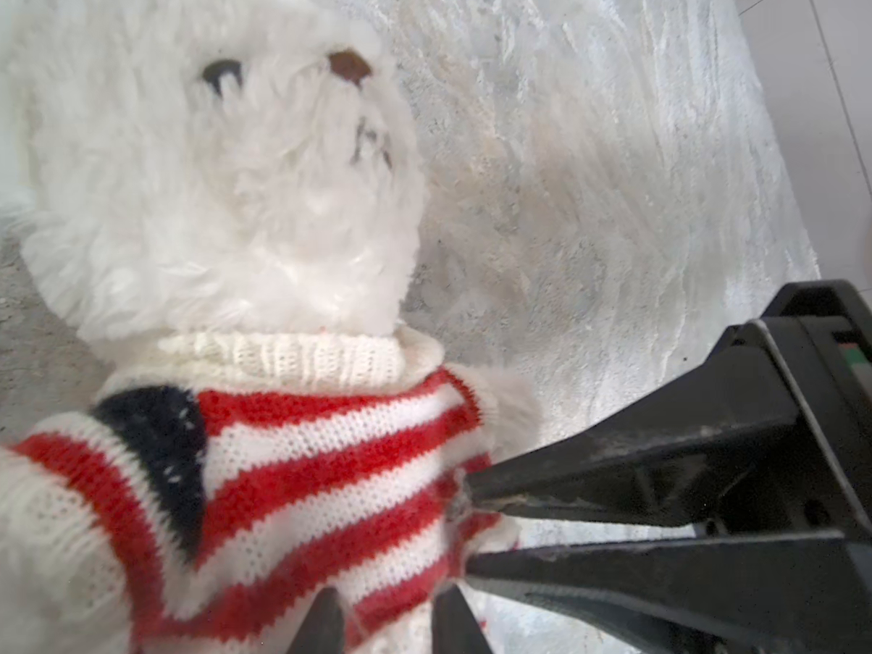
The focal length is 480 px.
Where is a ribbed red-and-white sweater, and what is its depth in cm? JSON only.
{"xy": [258, 471], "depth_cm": 10.5}
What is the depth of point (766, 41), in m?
0.562
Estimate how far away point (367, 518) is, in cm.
11.6
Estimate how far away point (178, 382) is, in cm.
10.7
